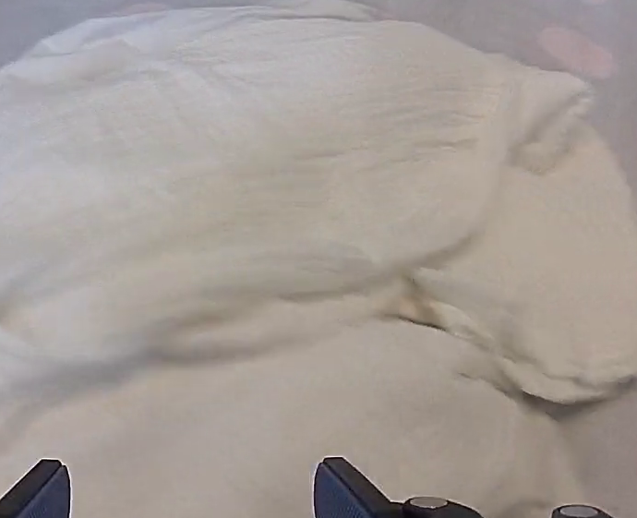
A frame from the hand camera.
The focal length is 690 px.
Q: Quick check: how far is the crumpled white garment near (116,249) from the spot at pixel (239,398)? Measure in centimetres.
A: I'd say 6.3 cm.
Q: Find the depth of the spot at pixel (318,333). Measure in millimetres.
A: About 226 mm from the camera.
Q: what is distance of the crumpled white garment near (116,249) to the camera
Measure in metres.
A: About 0.217 m from the camera.
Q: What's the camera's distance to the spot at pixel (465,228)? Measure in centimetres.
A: It's roughly 31.4 cm from the lens.
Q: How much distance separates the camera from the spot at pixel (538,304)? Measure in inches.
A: About 12.5 in from the camera.
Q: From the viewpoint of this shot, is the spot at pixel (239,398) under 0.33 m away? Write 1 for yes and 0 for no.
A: 1
